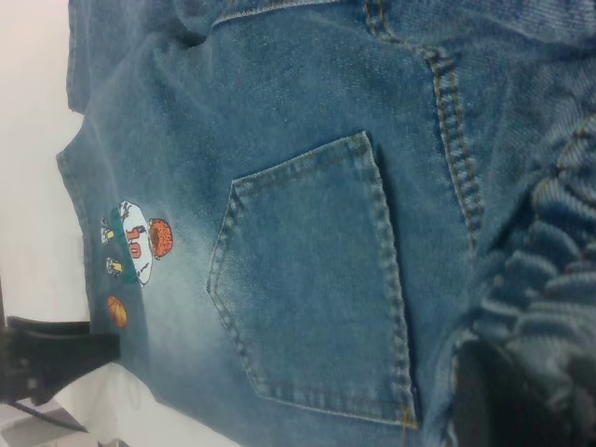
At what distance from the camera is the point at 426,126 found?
0.19 metres

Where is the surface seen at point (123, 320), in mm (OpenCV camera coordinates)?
(-137, 75, 461)

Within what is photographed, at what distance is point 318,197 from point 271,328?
0.250ft

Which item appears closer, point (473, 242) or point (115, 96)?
point (473, 242)

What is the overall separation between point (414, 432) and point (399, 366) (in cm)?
2.5

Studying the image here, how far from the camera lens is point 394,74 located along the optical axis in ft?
0.66

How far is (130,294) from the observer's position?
17.21 inches

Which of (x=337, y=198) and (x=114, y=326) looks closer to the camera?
(x=337, y=198)

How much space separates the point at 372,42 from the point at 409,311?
0.328 feet

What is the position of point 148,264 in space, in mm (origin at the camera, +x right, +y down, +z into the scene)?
(-97, 24, 380)

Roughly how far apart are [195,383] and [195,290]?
0.212 feet

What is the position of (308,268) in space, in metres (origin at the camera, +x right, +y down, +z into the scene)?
(0.007, 0.018, 0.253)

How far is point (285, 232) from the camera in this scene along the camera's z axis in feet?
0.86

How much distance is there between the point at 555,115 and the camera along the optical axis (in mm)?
160

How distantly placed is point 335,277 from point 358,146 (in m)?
0.06

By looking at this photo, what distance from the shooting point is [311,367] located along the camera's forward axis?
0.26 m

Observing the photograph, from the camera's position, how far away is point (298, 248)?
0.841ft

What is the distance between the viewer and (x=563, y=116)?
0.16 meters

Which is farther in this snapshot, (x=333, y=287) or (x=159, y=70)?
(x=159, y=70)

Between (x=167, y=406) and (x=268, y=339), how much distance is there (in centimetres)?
15.6

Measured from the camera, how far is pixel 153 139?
0.34 m

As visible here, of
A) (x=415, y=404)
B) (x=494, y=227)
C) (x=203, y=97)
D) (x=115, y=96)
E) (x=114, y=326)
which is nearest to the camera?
(x=494, y=227)

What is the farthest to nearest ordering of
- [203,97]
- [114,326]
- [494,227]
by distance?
[114,326], [203,97], [494,227]
